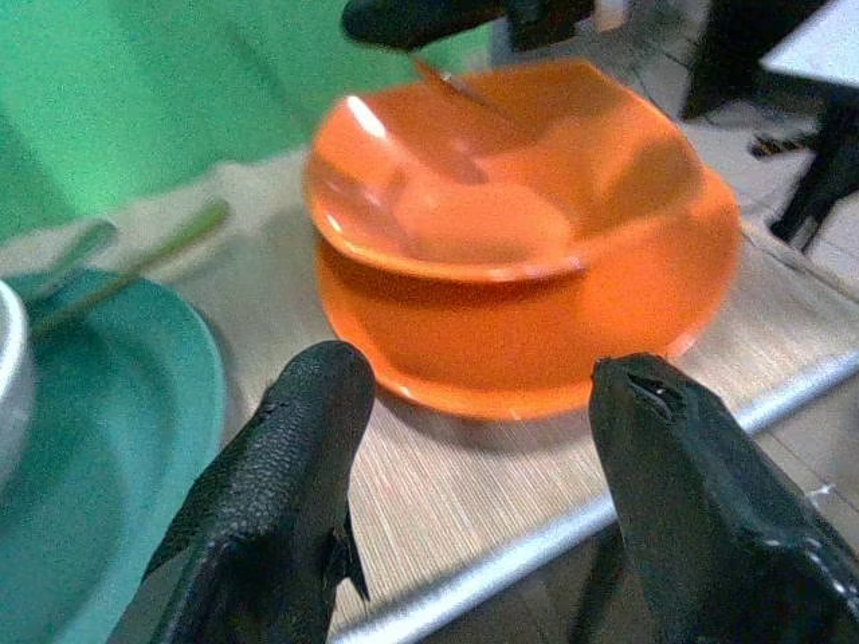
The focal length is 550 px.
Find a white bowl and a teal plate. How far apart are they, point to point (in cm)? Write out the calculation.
White bowl: pixel (16, 361), depth: about 17.9 cm
Teal plate: pixel (126, 430), depth: about 23.0 cm
Difference across the image: about 3.4 cm
Depth difference = 23.0 - 17.9 = 5.1 cm
Distance = sqrt(difference across the image^2 + depth difference^2) = sqrt(3.4^2 + 5.1^2) = 6.1 cm
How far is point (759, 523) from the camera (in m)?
0.058
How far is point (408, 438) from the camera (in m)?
0.221
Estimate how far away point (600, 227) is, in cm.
26.7
